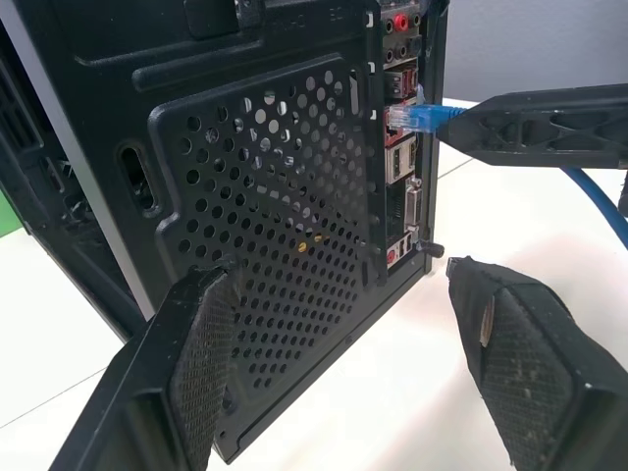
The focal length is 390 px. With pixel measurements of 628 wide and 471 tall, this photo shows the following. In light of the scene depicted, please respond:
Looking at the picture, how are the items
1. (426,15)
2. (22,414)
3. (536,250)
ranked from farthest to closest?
(536,250) → (22,414) → (426,15)

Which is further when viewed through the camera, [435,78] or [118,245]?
[435,78]

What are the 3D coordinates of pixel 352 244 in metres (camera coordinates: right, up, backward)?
(0.020, -0.004, -0.201)

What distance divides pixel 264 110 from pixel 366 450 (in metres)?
0.160

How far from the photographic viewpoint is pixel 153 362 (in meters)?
0.062

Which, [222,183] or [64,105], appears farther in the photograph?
[222,183]

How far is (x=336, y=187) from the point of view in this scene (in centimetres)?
17.6

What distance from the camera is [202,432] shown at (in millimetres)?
71

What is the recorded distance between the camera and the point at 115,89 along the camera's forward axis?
10.1cm

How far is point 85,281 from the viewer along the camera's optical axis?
31.4 cm

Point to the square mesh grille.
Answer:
(286, 235)

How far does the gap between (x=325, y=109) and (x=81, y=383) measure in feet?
0.723

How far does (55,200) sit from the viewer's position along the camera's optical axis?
40.6cm

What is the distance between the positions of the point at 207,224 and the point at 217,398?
6.5 centimetres

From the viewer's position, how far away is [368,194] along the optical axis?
7.76 inches

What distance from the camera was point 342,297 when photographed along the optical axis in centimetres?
20.9

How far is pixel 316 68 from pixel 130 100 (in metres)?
0.071

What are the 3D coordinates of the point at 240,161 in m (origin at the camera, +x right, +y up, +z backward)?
(-0.026, 0.027, -0.135)
